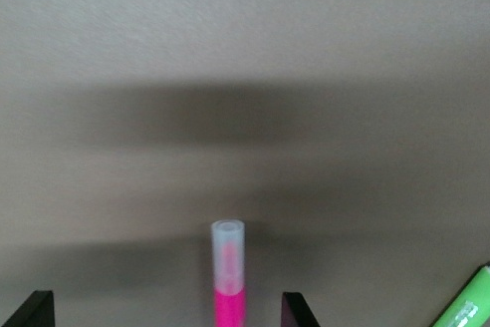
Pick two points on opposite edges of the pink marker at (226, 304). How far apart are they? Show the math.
Real span ≈ 1.5 cm
Endpoints: (215, 304), (244, 304)
Span in pixels = 244 − 215 = 29 px
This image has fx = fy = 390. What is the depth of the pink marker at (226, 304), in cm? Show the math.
Distance from the camera = focal length × real span ÷ span in pixels = 390 × 1.5 ÷ 29 = 20.2 cm
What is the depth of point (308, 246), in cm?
20.0
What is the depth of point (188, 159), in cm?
18.6
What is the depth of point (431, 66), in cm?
17.4
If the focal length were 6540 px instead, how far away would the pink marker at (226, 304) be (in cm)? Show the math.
Distance from the camera = focal length × real span ÷ span in pixels = 6540 × 1.5 ÷ 29 = 338.3 cm
